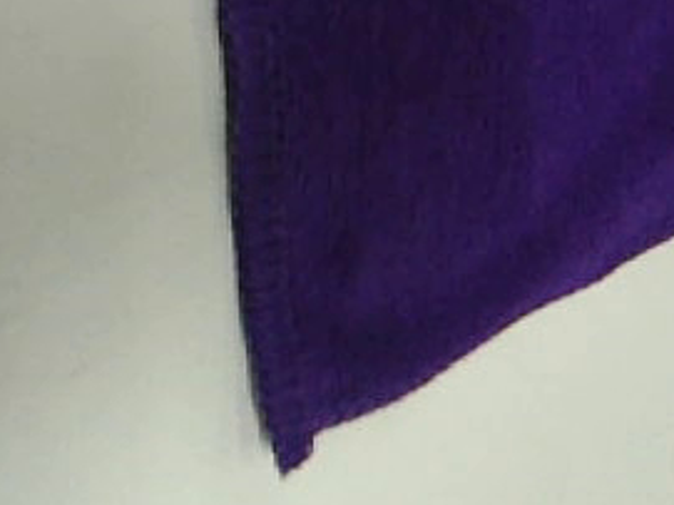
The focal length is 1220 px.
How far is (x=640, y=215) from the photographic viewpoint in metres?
0.18

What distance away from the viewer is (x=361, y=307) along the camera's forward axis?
0.494ft

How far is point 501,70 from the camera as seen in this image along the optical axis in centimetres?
15.4

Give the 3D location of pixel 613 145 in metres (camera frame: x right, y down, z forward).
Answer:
(0.039, -0.015, 0.173)

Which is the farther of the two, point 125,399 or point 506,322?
point 506,322

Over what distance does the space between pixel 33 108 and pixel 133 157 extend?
1.2cm

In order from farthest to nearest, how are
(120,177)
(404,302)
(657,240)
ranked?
1. (657,240)
2. (404,302)
3. (120,177)

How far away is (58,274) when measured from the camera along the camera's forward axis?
12.5cm

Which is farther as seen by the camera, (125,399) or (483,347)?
(483,347)

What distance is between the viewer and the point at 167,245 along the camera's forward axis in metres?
0.13

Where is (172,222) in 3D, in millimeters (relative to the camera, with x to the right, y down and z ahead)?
(-17, -3, 131)

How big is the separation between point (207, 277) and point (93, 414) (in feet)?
0.06

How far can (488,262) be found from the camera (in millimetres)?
162

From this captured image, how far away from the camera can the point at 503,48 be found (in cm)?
15.3

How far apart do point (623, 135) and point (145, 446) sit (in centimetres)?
8.0

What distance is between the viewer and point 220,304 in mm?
139

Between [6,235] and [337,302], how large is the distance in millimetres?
43

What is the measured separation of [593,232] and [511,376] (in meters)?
0.02

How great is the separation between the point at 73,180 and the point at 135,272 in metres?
0.01

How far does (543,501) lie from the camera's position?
0.625 ft

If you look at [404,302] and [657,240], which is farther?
[657,240]

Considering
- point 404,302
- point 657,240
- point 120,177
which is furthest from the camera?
point 657,240

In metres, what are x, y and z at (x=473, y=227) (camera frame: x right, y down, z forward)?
(0.018, -0.003, 0.159)
